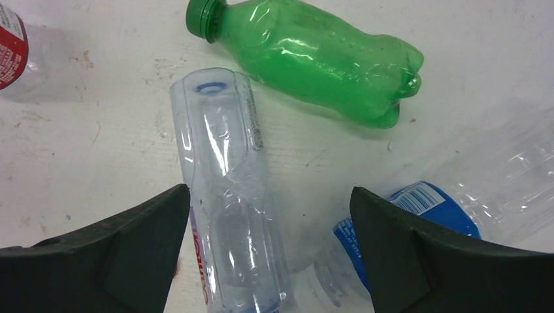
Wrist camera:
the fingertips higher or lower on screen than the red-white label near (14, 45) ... lower
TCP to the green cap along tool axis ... 11.3 cm
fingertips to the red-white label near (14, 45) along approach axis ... 10.4 cm
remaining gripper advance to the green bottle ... 7.1 cm
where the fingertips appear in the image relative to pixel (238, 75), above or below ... below
